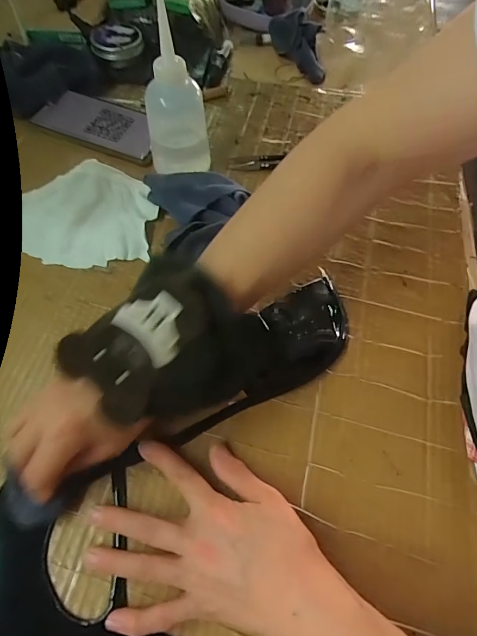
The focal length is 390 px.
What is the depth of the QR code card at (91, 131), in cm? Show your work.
Edge pixels: (31, 118), (150, 160)
Real size: about 15.3 cm
Size in the image = sqrt((150 - 31)^2 + (160 - 118)^2) = 126 px
Depth = focal length * real size / size in the image = 390 * 15.3 / 126 = 47.4 cm
